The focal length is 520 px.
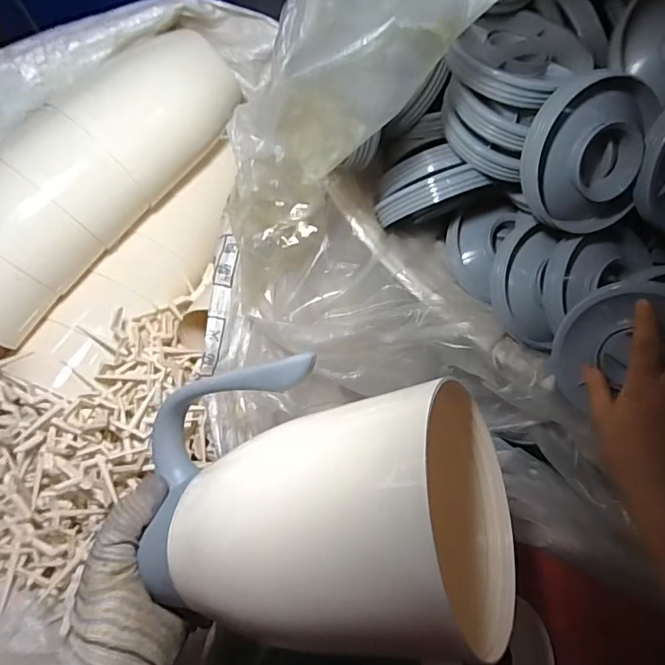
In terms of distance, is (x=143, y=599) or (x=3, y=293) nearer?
(x=143, y=599)

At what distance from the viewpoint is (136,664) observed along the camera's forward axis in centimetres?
32.6

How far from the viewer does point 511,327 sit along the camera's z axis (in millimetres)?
526

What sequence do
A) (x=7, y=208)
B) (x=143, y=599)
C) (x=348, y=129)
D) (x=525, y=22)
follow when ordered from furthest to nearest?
(x=7, y=208) > (x=525, y=22) > (x=348, y=129) > (x=143, y=599)

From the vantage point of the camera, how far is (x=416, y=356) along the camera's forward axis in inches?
20.84

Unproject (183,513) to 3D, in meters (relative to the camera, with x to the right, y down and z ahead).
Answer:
(-0.086, 0.110, 0.334)

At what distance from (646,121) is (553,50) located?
11.0cm

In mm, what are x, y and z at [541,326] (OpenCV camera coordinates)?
(219, -6, 506)

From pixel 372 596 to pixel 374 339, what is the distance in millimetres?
311

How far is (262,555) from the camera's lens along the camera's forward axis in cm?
29.1

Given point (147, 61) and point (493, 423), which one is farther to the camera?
point (147, 61)

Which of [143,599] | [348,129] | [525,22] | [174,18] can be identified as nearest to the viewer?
[143,599]

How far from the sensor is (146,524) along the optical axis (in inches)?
13.65

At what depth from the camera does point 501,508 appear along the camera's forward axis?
33.6 cm

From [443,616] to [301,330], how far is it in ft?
1.05

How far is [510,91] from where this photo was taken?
1.423ft

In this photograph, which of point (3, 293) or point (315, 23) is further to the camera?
point (3, 293)

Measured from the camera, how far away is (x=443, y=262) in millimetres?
571

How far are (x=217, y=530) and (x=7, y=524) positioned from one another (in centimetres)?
34.2

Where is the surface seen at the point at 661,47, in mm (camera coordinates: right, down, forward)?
(316, -272, 448)

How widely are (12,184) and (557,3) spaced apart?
1.876ft

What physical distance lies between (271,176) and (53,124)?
0.27m

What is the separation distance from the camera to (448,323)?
0.51 m
